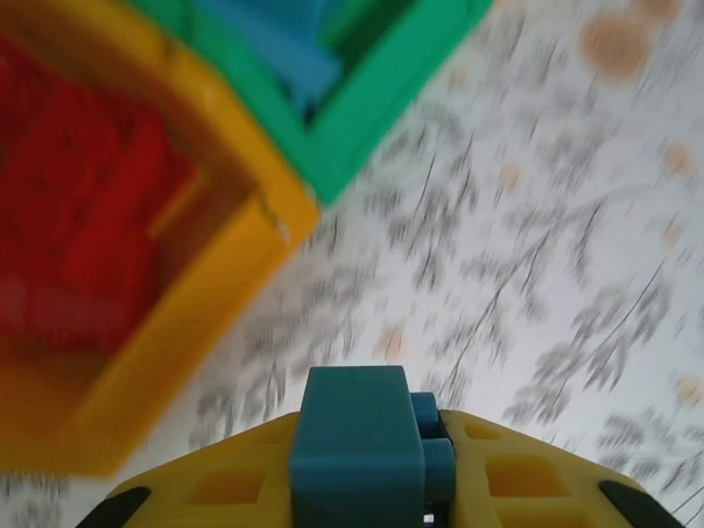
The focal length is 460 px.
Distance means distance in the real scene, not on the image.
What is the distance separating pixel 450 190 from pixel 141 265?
0.14 meters

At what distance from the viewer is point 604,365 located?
0.686 feet

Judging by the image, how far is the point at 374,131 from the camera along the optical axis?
0.17 metres

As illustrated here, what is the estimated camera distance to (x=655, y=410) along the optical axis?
0.21m

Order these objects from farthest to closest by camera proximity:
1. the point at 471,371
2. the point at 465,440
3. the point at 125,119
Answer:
the point at 471,371 > the point at 125,119 > the point at 465,440

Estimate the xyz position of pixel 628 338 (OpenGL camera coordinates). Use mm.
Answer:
(133, -36, -212)

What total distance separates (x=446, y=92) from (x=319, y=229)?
0.09 meters

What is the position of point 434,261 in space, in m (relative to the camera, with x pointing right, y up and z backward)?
(0.038, 0.001, -0.207)

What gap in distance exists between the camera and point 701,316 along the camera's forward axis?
8.58 inches

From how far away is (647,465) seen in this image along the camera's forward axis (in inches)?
8.07

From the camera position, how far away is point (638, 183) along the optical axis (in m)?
0.22

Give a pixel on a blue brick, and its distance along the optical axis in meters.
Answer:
(349, 419), 0.071 meters

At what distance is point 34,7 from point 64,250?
7.5 centimetres

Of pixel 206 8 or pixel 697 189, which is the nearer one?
pixel 206 8

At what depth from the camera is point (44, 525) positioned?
17.5 centimetres

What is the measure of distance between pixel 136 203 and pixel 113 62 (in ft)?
0.15

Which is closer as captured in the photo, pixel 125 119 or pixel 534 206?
pixel 125 119

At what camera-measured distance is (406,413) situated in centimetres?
7.3
